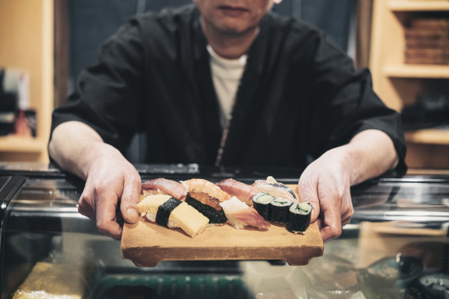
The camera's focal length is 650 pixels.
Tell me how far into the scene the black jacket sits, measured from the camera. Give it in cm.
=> 139.1 cm
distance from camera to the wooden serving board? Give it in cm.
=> 72.7 cm
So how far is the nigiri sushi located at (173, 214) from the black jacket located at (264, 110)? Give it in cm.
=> 67.2 cm
